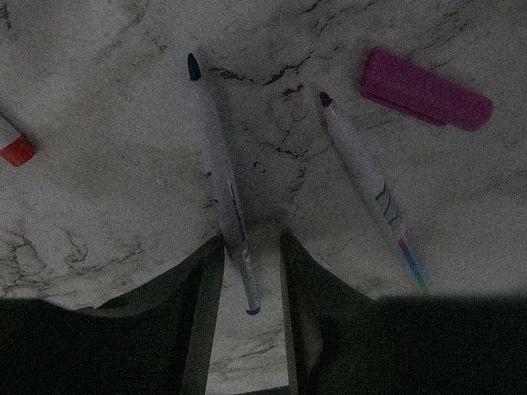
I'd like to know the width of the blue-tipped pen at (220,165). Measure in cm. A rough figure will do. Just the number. 1
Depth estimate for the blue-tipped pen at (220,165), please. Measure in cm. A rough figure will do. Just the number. 12
